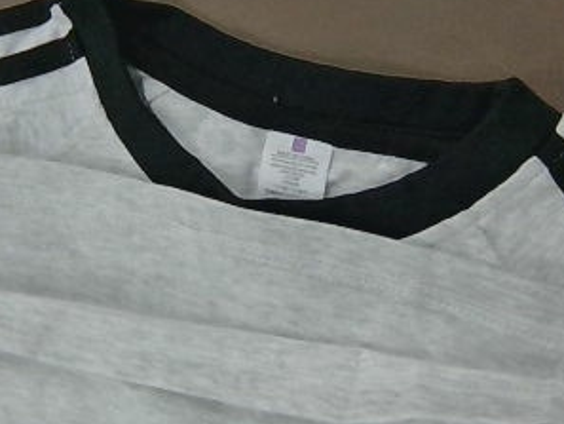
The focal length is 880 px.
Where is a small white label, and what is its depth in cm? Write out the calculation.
Position in the image: (295, 162)
Edge pixels: (260, 162), (325, 175)
Apparent span = √((325 − 260)² + (175 − 162)²) = 66 px
Physical span ≈ 2.5 cm
Depth = focal length × physical span ÷ apparent span = 880 × 2.5 ÷ 66 = 33.3 cm
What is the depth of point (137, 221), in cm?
33.6
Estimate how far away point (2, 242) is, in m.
0.355
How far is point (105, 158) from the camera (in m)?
0.346
